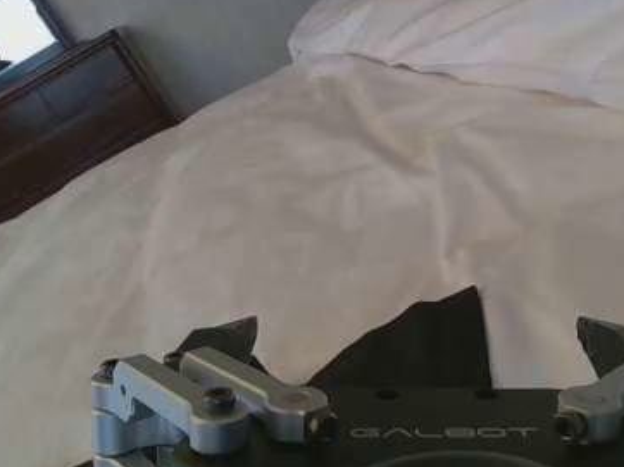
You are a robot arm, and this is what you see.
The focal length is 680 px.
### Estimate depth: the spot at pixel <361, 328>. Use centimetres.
43.7 centimetres

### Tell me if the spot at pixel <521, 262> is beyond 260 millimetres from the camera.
Yes

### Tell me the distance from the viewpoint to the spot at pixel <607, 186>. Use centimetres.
39.3 centimetres

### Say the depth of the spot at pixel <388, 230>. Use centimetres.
51.6 centimetres

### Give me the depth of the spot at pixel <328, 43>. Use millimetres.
1214 millimetres

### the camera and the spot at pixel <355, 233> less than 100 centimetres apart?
Yes

